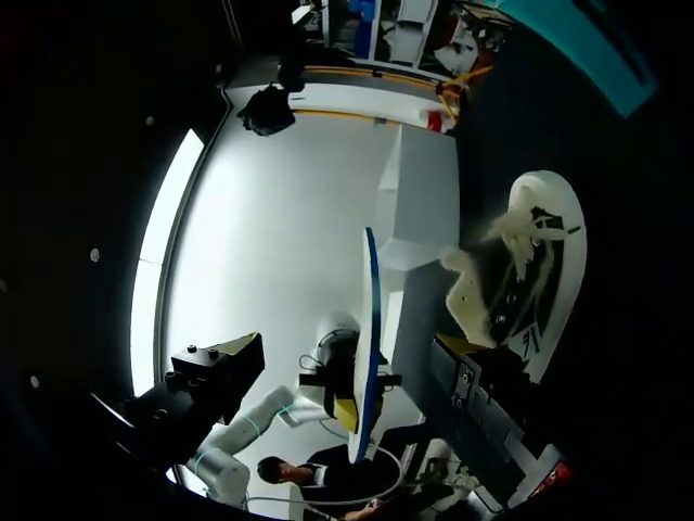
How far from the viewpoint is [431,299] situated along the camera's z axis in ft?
1.714

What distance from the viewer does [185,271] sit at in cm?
159.5

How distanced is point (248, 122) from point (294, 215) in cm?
80.3

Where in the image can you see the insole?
[370, 315]

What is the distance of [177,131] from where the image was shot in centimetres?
144.8

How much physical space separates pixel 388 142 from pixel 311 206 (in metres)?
0.873

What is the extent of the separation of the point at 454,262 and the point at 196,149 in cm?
223.1

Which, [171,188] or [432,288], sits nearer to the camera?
[432,288]

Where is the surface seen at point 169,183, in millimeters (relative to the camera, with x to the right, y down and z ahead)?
(-1407, -582, 1327)

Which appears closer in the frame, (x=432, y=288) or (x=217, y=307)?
(x=432, y=288)

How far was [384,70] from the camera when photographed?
1.688 metres

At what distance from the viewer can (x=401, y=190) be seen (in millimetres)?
429

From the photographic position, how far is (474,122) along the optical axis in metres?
0.361

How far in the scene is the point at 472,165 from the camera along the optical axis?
1.255 feet

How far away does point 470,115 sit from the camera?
379 millimetres

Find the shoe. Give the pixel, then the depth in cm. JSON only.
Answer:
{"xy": [531, 271], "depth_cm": 14.6}

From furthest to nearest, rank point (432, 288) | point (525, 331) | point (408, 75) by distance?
point (408, 75)
point (432, 288)
point (525, 331)

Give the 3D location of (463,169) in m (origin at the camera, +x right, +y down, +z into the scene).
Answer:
(0.247, -0.189, 0.422)

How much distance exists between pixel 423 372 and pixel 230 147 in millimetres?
2320
